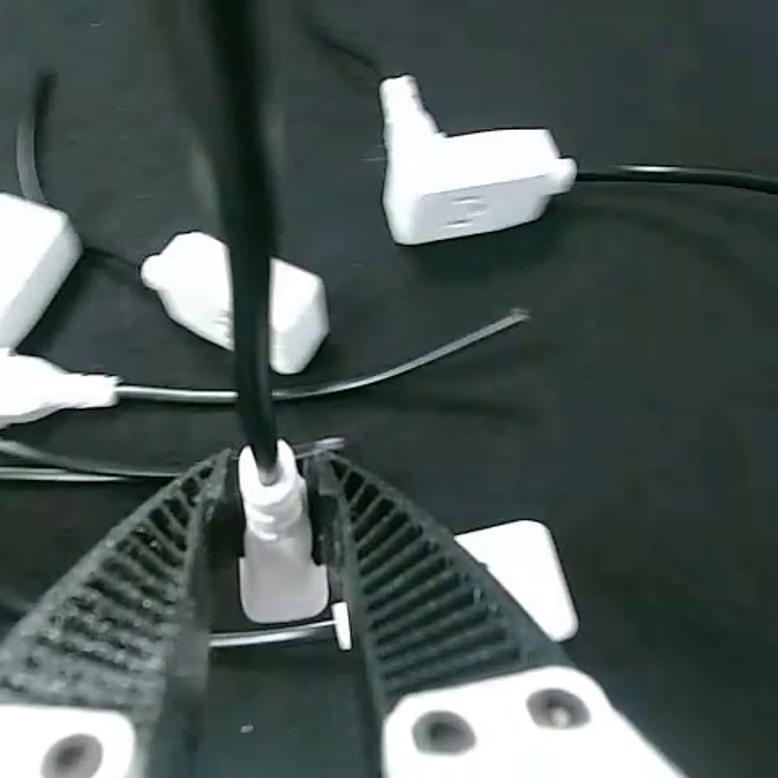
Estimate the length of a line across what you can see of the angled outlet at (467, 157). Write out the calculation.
Actual span ≈ 5.5 cm
Endpoints: (386, 160), (560, 155)
Apparent span = sqrt((560 - 386)^2 + (160 - 155)^2) = 174 px
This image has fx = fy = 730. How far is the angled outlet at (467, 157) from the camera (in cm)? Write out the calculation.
Distance from the camera = focal length * actual span / apparent span = 730 * 5.5 / 174 = 23.1 cm
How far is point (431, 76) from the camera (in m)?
0.28
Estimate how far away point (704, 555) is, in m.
0.20
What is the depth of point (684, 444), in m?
0.21
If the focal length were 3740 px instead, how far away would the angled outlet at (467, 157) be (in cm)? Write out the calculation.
Distance from the camera = focal length * actual span / apparent span = 3740 * 5.5 / 174 = 118.2 cm
